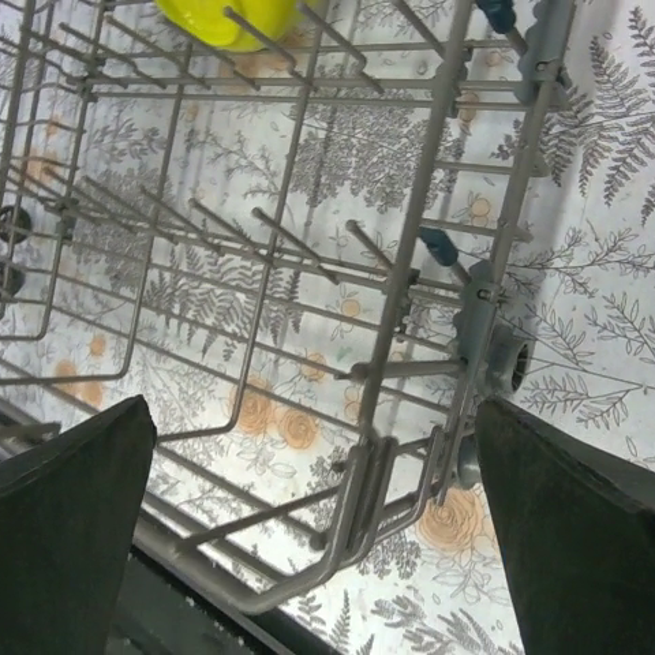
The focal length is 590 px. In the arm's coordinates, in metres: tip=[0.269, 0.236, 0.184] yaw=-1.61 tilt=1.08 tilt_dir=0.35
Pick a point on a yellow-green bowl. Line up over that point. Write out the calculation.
Yellow-green bowl: pixel (214, 37)
Where the gripper would land: (359, 403)
Gap right in the picture ≈ -0.148 m
Gap up in the picture ≈ 0.203 m
Picture right, in the arm's axes = (cos(yaw), sin(yaw)) = (cos(-1.61), sin(-1.61)) = (-0.039, -0.999)
Picture up, in the arm's axes = (-sin(yaw), cos(yaw)) = (0.999, -0.039)
Move = gap right × picture right + gap up × picture up = -0.148 × (-0.039, -0.999) + 0.203 × (0.999, -0.039) = (0.209, 0.140) m
Target = tip + move = (0.269, 0.236) + (0.209, 0.140) = (0.478, 0.376) m
Distance to move = √(0.209² + 0.140²) = 0.252 m
Lined up to begin with (within 0.02 m)? 0.252 ≥ 0.02, so no
